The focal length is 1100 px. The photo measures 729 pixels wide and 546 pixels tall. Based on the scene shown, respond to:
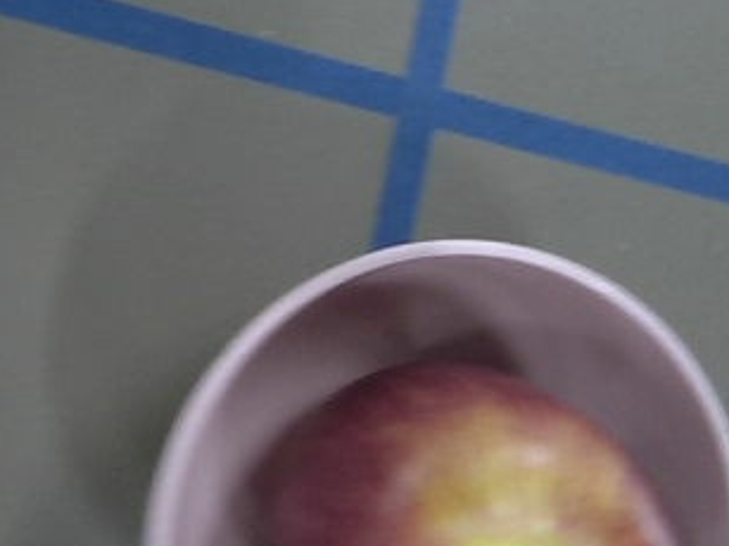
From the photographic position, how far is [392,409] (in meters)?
0.240

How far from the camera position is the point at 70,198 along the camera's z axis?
24.7 centimetres

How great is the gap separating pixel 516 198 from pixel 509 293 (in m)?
0.041

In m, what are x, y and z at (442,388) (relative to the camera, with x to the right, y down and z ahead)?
(0.017, 0.025, 0.243)

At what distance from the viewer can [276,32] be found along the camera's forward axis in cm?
25.7

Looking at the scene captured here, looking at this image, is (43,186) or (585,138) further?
(585,138)

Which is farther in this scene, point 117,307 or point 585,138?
point 585,138

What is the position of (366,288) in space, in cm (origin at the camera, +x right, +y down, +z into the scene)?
(0.0, 0.3, 23.4)

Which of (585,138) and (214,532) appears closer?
(214,532)

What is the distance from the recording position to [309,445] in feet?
0.793

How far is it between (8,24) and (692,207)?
174mm

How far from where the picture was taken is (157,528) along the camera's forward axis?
206 mm

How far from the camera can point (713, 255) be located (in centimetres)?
28.8

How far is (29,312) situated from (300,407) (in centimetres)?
6.4

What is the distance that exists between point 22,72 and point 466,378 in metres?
0.120

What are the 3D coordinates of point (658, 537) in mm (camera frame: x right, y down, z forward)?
(63, 57, 247)

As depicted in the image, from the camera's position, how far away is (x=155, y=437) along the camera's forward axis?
256 mm

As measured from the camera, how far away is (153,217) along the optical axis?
0.828 ft

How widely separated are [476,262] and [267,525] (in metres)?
0.074

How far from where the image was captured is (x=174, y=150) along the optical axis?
25.3 centimetres

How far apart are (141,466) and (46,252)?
2.11 inches
